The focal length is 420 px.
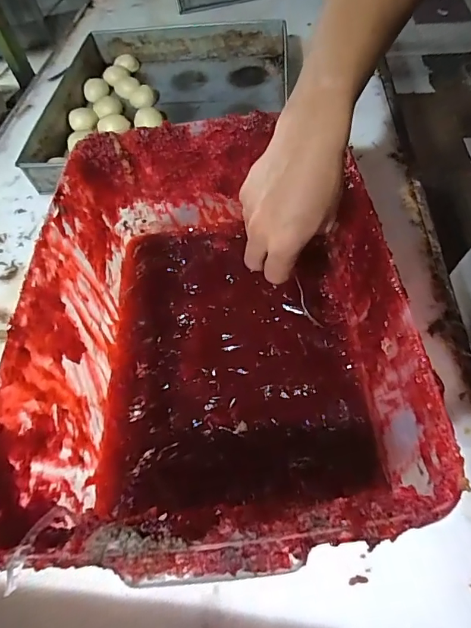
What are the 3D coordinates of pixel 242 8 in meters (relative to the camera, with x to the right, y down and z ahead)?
(0.016, -0.774, 0.918)

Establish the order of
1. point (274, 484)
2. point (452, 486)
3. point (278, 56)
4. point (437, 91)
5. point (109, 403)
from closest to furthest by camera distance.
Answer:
point (452, 486) → point (274, 484) → point (109, 403) → point (278, 56) → point (437, 91)

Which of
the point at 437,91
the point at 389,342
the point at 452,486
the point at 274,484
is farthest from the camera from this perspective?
the point at 437,91

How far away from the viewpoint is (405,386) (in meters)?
0.307

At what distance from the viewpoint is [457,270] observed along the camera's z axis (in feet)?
2.621

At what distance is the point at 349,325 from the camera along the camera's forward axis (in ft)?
1.473

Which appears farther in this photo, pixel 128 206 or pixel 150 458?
pixel 128 206

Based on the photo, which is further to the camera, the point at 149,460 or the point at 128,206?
the point at 128,206

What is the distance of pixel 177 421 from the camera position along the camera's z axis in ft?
1.422

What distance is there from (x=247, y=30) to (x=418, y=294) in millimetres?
634

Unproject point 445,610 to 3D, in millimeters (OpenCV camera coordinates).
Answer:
(167, 226, 380)

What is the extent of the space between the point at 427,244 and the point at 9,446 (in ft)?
1.645

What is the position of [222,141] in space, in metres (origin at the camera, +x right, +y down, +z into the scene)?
(-0.015, -0.187, 0.422)

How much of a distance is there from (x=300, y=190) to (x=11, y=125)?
2.362 feet

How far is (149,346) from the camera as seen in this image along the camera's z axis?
479 millimetres

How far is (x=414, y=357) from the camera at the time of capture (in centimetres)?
28.0

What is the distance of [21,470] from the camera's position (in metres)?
0.314

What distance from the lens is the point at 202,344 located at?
0.472 meters

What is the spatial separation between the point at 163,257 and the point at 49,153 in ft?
1.068

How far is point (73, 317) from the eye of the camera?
0.396 metres

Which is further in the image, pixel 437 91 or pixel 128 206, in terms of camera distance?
pixel 437 91

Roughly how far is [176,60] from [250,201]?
2.170 ft

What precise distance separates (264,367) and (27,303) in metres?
0.229
